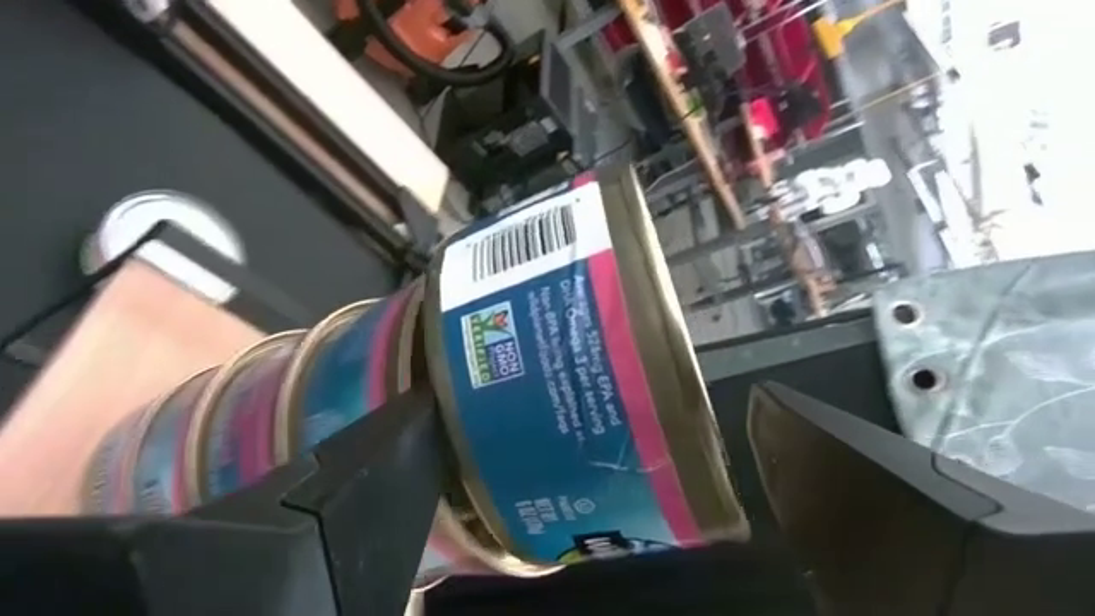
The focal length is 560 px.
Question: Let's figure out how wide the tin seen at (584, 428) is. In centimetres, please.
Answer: About 4.3 cm.

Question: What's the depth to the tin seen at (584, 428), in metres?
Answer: Looks like 0.090 m.

